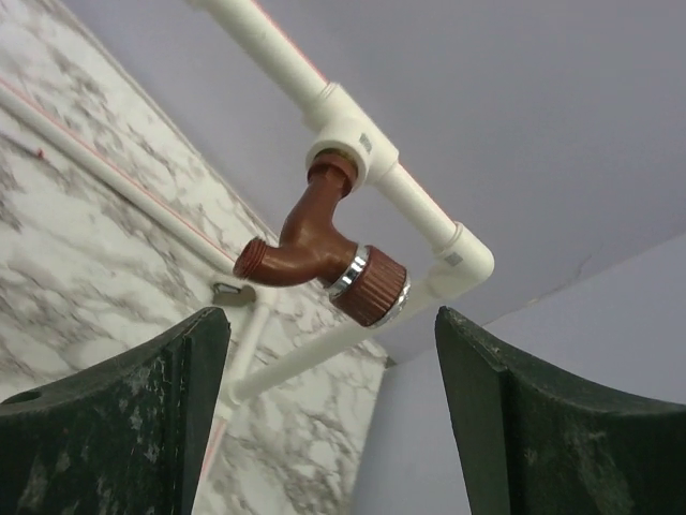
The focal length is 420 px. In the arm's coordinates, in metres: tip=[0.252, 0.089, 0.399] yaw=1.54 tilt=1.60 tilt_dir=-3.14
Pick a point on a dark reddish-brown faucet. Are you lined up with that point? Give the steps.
Dark reddish-brown faucet: at (368, 284)
Spot straight below the gripper: (2, 508)
Gap right in the image ≈ 0.035 m
Gap up in the image ≈ 0.041 m
Image right, in the arm's axes = (cos(yaw), sin(yaw)) = (cos(1.54), sin(1.54)) = (0.031, 1.000)
Image up, in the arm's axes = (-sin(yaw), cos(yaw)) = (-1.000, 0.031)
Move = gap right * image right + gap up * image up = 0.035 * (0.031, 1.000) + 0.041 * (-1.000, 0.031) = (-0.040, 0.036) m
New position = tip + move = (0.252, 0.089) + (-0.040, 0.036) = (0.212, 0.125) m
Distance to move = sqrt((-0.040)^2 + 0.036^2) = 0.054 m
Lined up (within 0.02 m)? 0.054 >= 0.02, so no
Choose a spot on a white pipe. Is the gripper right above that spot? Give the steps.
White pipe: at (241, 18)
Spot straight below the gripper: (2, 508)
Gap right in the image ≈ -0.068 m (measured in the arm's xy plane; from this camera angle, the point appears right of the landing spot)
Gap up in the image ≈ 0.168 m
Image right, in the arm's axes = (cos(yaw), sin(yaw)) = (cos(1.54), sin(1.54)) = (0.031, 1.000)
Image up, in the arm's axes = (-sin(yaw), cos(yaw)) = (-1.000, 0.031)
Move = gap right * image right + gap up * image up = -0.068 * (0.031, 1.000) + 0.168 * (-1.000, 0.031) = (-0.170, -0.063) m
New position = tip + move = (0.252, 0.089) + (-0.170, -0.063) = (0.082, 0.026) m
Distance to move = sqrt((-0.170)^2 + (-0.063)^2) = 0.181 m
Lined up (within 0.02 m)? 0.181 >= 0.02, so no
